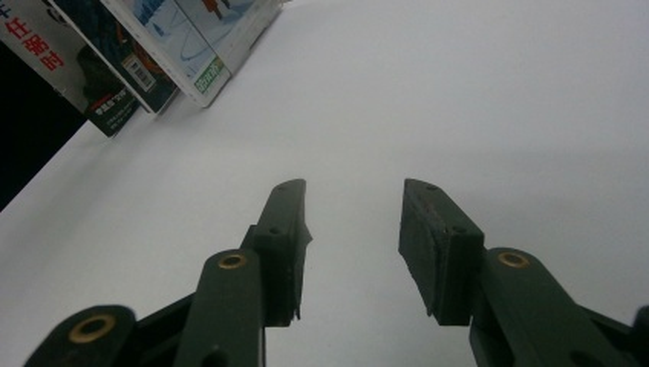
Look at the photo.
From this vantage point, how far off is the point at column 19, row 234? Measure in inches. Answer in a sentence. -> From the lens, the point at column 19, row 234 is about 15.1 inches away.
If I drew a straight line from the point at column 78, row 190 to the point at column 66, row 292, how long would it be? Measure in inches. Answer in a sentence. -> The vector from the point at column 78, row 190 to the point at column 66, row 292 has a length of 6.1 inches.
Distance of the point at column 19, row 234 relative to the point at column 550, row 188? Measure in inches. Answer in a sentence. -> In the real scene, the point at column 550, row 188 and the point at column 19, row 234 are separated by 20.3 inches, point to point.
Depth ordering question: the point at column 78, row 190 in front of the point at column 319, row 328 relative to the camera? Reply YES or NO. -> NO.
